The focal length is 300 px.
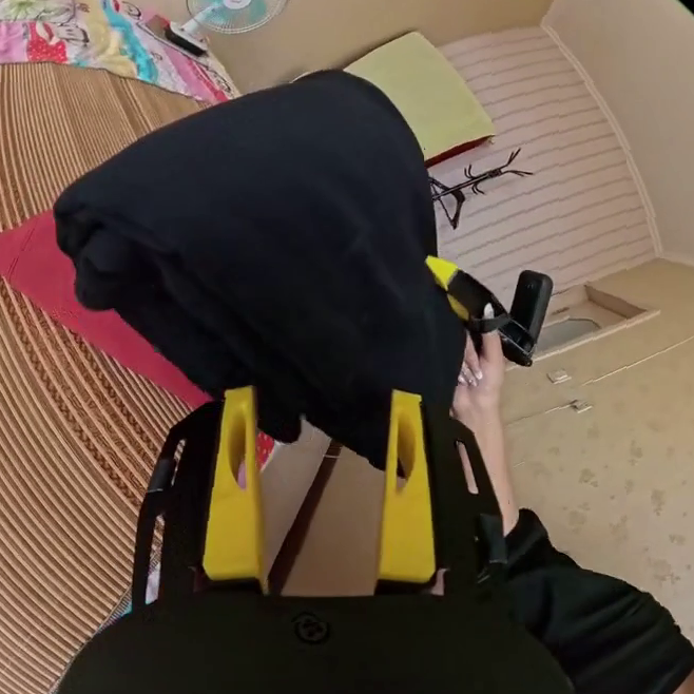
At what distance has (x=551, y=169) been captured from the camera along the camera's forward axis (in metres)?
1.820

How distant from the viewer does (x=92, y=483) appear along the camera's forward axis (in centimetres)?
20.1

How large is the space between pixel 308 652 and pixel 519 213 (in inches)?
103.78

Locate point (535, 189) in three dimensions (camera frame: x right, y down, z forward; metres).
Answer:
(1.441, -1.263, 1.911)

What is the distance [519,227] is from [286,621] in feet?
8.620

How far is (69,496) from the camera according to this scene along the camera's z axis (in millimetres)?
174

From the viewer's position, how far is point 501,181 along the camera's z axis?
1.951 m

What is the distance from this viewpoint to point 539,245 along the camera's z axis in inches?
81.31

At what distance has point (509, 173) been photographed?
1.908m

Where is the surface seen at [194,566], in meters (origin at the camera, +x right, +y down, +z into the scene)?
(-0.035, 0.049, 0.050)

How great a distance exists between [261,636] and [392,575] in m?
0.033

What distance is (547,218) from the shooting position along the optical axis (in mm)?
1972

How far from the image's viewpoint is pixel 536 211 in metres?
1.972

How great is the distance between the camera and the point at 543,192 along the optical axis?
6.250 ft

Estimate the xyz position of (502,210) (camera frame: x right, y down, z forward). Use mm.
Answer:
(1184, -1079, 2033)

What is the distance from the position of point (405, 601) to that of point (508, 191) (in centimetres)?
260.3

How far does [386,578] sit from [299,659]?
0.028 metres
